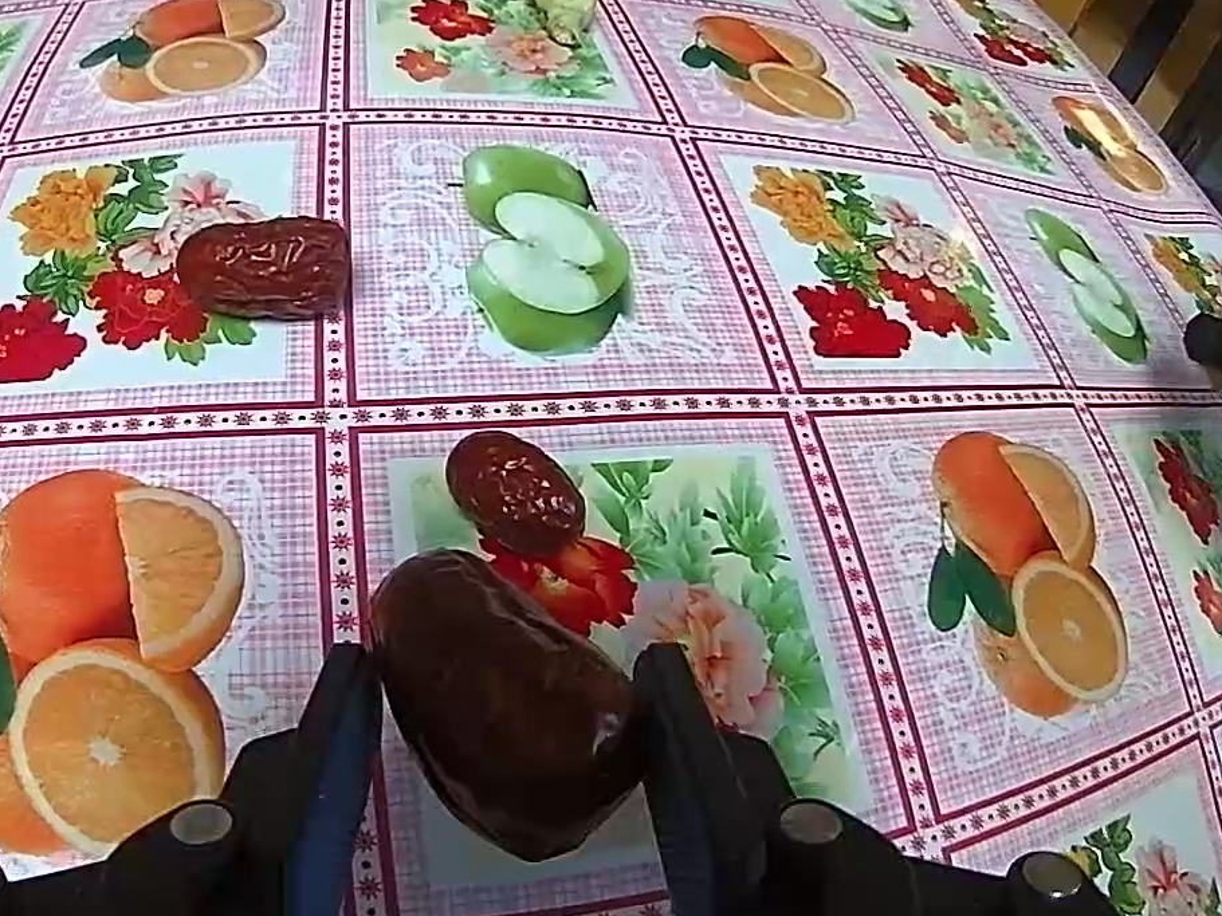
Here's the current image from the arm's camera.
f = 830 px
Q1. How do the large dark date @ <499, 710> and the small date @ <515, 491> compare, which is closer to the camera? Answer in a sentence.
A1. It's the large dark date.

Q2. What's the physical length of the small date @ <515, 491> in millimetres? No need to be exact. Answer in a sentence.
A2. It measures roughly 33 millimetres.

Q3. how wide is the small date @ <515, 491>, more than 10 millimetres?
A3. yep

